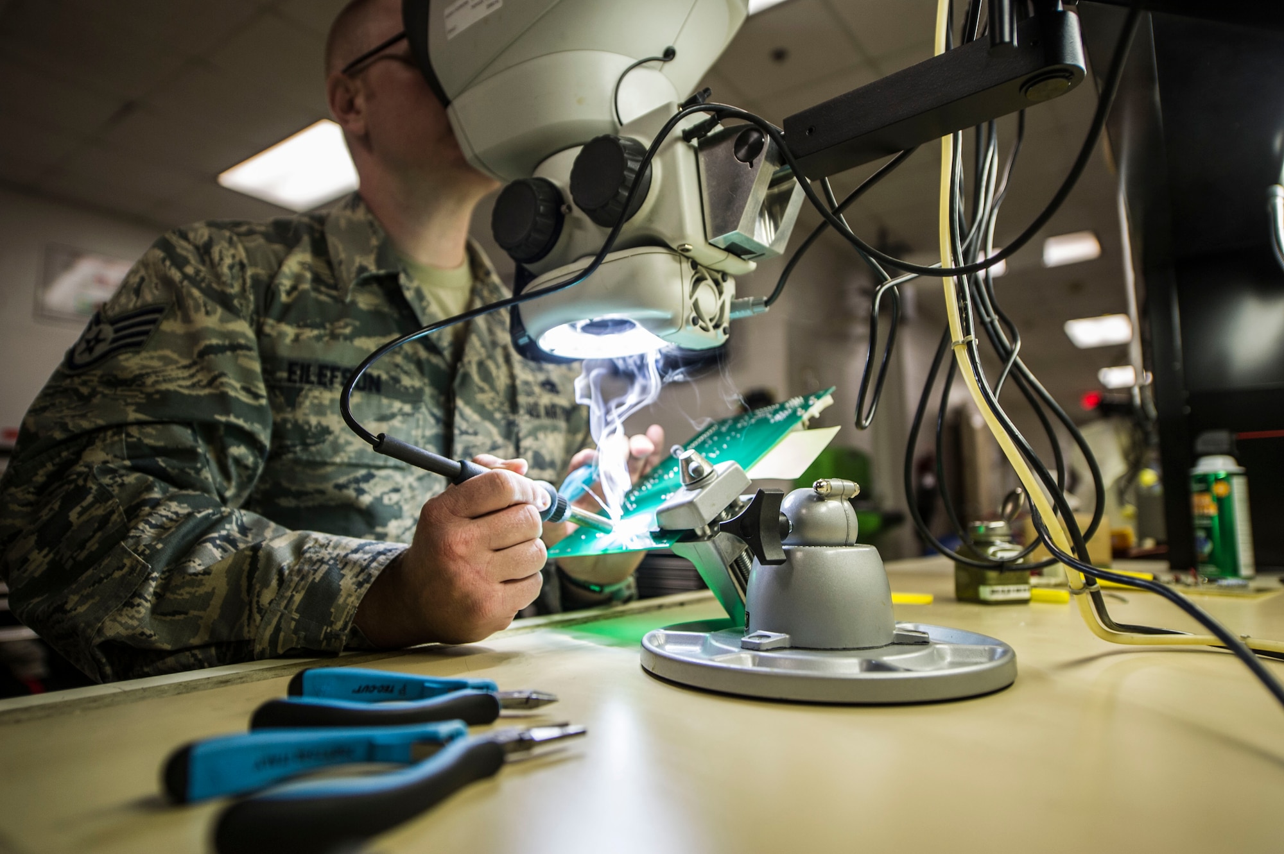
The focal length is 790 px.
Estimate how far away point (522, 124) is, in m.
0.61
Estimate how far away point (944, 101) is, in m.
0.43
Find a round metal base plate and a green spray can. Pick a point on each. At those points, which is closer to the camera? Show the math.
Round metal base plate: pixel (832, 667), depth ~ 40.7 cm
Green spray can: pixel (1221, 509), depth ~ 88.5 cm
Compare the depths: 40.7 < 88.5
Closer to the camera: round metal base plate
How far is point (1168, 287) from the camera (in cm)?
108.5
